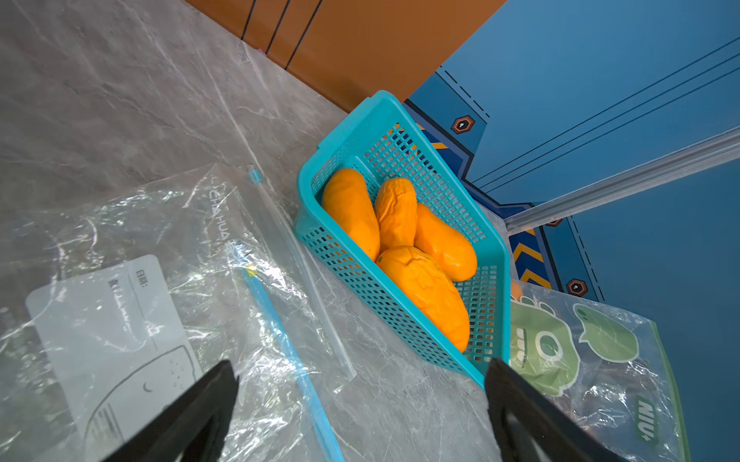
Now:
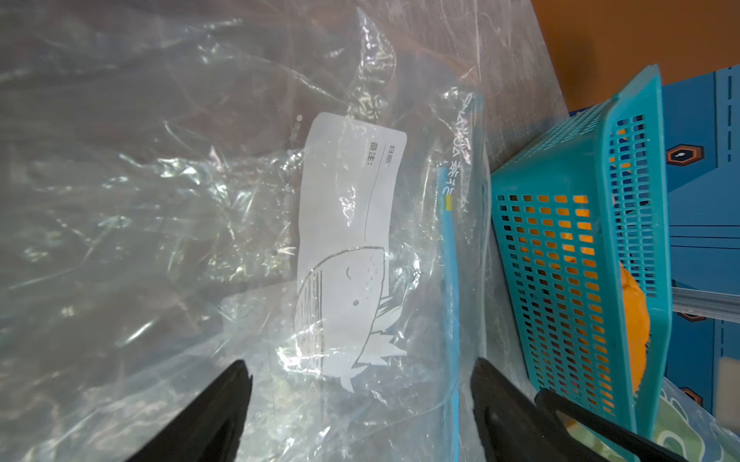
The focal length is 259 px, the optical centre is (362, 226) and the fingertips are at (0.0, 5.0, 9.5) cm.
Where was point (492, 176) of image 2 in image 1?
[294, 224]
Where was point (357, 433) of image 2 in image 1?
out of view
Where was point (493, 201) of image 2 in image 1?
[303, 241]
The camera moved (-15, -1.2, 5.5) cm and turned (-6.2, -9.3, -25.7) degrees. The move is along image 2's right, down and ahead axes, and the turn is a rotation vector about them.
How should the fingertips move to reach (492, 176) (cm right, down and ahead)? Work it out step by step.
Match in image 1: (294, 224)
Lens distortion: small
Corrected for the turn = (294, 224) rotated by (6.2, 9.3, 25.7) degrees = (349, 177)
Parallax in x = 349 - 492 = -143 px
Pixels from centre = 349 - 362 = -13 px
Depth = (focal length * move right - pixels from centre * move ahead) / parallax = (259 * (-15) - (-13) * 5.5) / (-143) = (-3885 - (-71.5)) / (-143) = -3813.5 / (-143) = 26.7 cm
Right of the camera ≈ 13.5 cm
Down from the camera ≈ -4.8 cm
From the fingertips = (right, down, depth) - fingertips = (13.5, -4.8, 26.7) - (0.0, 5.0, 9.5) = (13.5, -9.8, 17.2) cm
If I closed now, would that point be between the fingertips? no
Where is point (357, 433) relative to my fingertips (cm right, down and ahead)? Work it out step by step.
Match in image 1: out of view, so can't triangulate
Depth ≈ 18.1 cm
Right of the camera ≈ -0.3 cm
Down from the camera ≈ 13.6 cm
From the fingertips = (right, down, depth) - fingertips = (-0.3, 13.6, 18.1) - (0.0, 5.0, 9.5) = (-0.3, 8.6, 8.6) cm
If I closed now, would that point be between the fingertips? no
